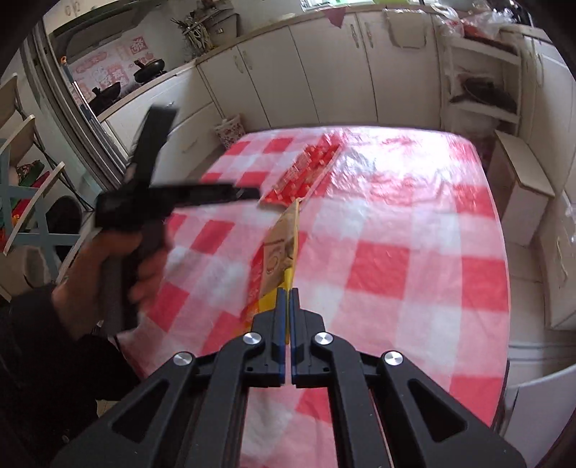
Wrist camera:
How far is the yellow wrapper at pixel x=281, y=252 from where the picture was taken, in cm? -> 15.2
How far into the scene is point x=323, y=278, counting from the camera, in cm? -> 20.8
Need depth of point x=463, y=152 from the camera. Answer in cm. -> 25.1
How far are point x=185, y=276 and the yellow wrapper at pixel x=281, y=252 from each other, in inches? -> 6.9
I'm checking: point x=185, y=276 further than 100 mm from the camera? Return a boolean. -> true
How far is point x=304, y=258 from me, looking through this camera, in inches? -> 9.0
